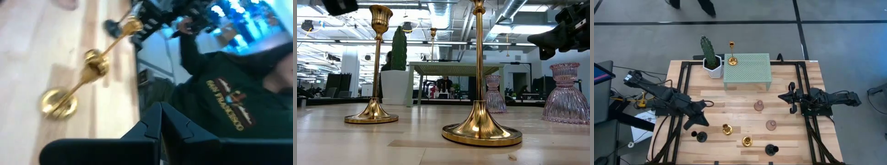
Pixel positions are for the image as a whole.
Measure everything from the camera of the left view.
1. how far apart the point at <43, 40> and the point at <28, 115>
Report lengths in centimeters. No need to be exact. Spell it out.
Seventeen centimetres
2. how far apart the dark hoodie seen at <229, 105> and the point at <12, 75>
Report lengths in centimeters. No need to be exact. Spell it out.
Sixty-three centimetres
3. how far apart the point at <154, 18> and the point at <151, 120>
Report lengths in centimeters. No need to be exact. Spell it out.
Eighty centimetres
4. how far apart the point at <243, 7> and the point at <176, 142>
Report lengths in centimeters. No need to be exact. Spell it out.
Four hundred thirty-eight centimetres
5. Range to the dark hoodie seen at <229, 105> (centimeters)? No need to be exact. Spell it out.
Fifty-five centimetres
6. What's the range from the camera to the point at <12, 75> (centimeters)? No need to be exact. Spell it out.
Twenty-six centimetres
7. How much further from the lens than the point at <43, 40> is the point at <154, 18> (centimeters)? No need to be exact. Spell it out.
Forty-six centimetres
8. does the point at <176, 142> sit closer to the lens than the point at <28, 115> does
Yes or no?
Yes
